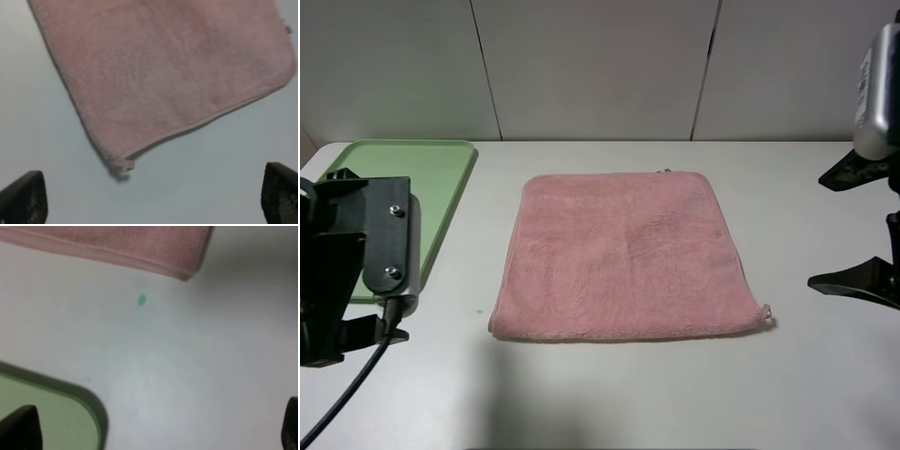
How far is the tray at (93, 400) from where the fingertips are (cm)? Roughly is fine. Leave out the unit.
20
